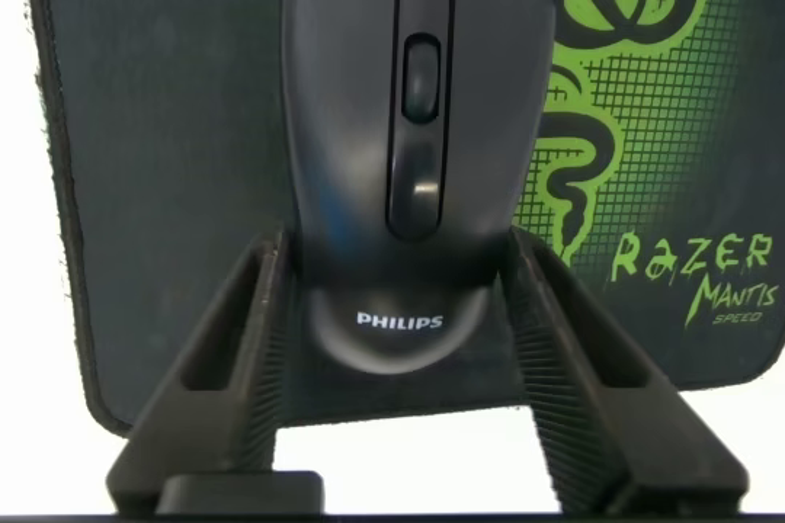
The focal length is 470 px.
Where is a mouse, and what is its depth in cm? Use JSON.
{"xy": [416, 74], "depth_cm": 8.9}
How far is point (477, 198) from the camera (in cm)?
10.0
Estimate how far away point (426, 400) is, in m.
0.175
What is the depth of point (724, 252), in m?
0.181
